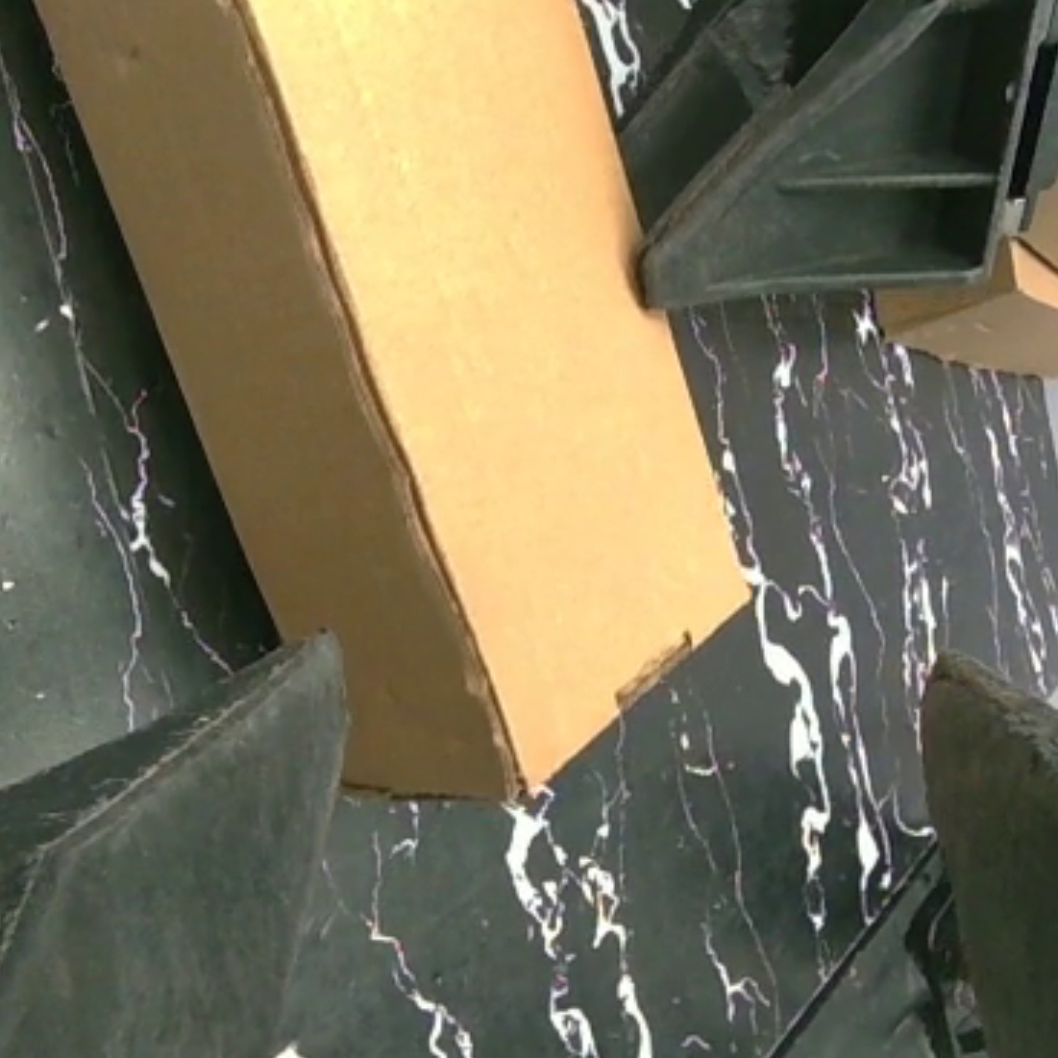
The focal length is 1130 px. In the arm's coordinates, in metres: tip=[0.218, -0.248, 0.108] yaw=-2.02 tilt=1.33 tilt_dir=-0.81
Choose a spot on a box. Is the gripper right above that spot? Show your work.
Box: at (335, 93)
Going straight down, the gripper lands at: (194, 714)
Offset right in the picture ≈ -0.024 m, ignoring height (the point only appears right of the landing spot because of the viewpoint)
Offset up in the picture ≈ 0.091 m
Picture right, in the arm's axes = (cos(yaw), sin(yaw)) = (cos(-2.02), sin(-2.02)) = (-0.434, -0.901)
Picture up, in the arm's axes = (-sin(yaw), cos(yaw)) = (0.901, -0.434)
Move = offset right × picture right + offset up × picture up = -0.024 × (-0.434, -0.901) + 0.091 × (0.901, -0.434) = (0.092, -0.018) m
Target = tip + move = (0.218, -0.248) + (0.092, -0.018) = (0.310, -0.266) m
Distance to move = √(0.092² + (-0.018)²) = 0.094 m
Lined up (within 0.02 m)? 0.094 ≥ 0.02, so no
